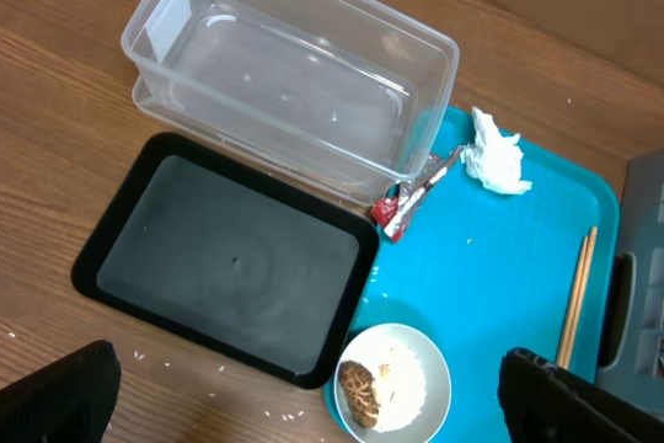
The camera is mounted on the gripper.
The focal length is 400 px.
How far away does the bowl at [387, 334] sit from the point where this was shot? No need to be exact. -> ~17 in
distance gripper fingertips→the teal tray at [477, 291]? No need to be exact. -> ~17 in
How far is the bowl at [387, 334] laterally from where the fingertips are? No need to be exact. -> 3 in to the right
In the left-right direction, how far is the black tray at [224, 256] from the fingers? No need to be exact. -> 4 in to the left
